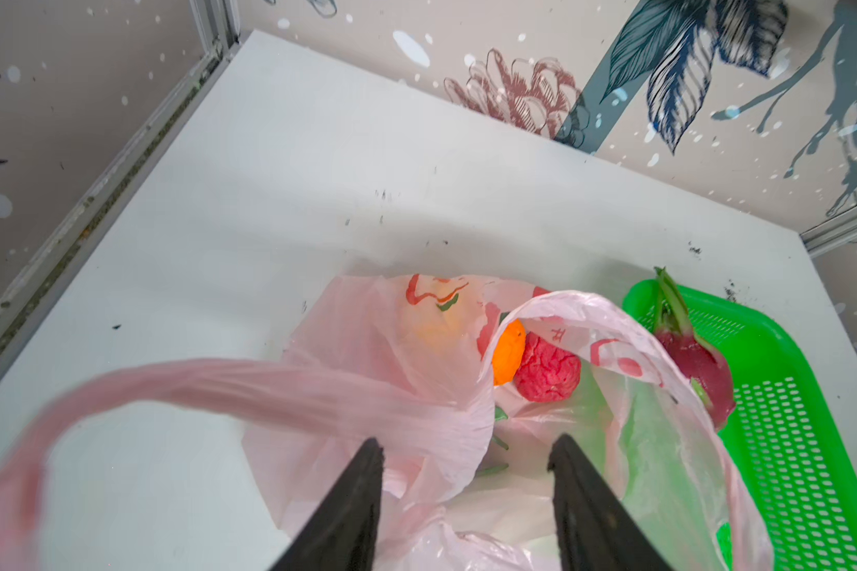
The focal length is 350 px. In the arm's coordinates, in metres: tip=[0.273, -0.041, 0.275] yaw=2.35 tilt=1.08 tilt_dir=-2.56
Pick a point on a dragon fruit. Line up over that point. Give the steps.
Dragon fruit: pixel (701, 362)
Spot straight below the gripper: (362, 481)
Gap right in the image ≈ 0.328 m
Gap up in the image ≈ 0.102 m
Image right, in the arm's axes = (cos(yaw), sin(yaw)) = (cos(2.35), sin(2.35)) = (-0.703, 0.711)
Image up, in the arm's axes = (-sin(yaw), cos(yaw)) = (-0.711, -0.703)
Move = gap right × image right + gap up × image up = 0.328 × (-0.703, 0.711) + 0.102 × (-0.711, -0.703) = (-0.303, 0.162) m
New position = tip + move = (0.273, -0.041) + (-0.303, 0.162) = (-0.030, 0.121) m
Length of the move = √((-0.303)² + 0.162²) = 0.344 m
Lined up before the move (within 0.02 m)? 0.344 ≥ 0.02, so no
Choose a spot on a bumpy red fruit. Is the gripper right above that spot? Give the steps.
Bumpy red fruit: pixel (546, 378)
Spot straight below the gripper: (362, 481)
Gap right in the image ≈ 0.162 m
Gap up in the image ≈ 0.083 m
Image right, in the arm's axes = (cos(yaw), sin(yaw)) = (cos(2.35), sin(2.35)) = (-0.703, 0.711)
Image up, in the arm's axes = (-sin(yaw), cos(yaw)) = (-0.711, -0.703)
Move = gap right × image right + gap up × image up = 0.162 × (-0.703, 0.711) + 0.083 × (-0.711, -0.703) = (-0.173, 0.057) m
New position = tip + move = (0.273, -0.041) + (-0.173, 0.057) = (0.100, 0.016) m
Length of the move = √((-0.173)² + 0.057²) = 0.182 m
Lined up (within 0.02 m)? 0.182 ≥ 0.02, so no
